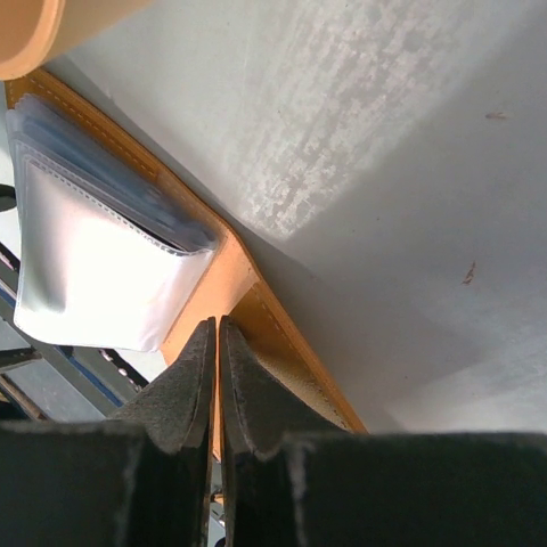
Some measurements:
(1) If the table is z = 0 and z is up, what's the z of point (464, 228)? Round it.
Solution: 0.00 meters
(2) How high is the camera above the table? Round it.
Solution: 0.08 meters
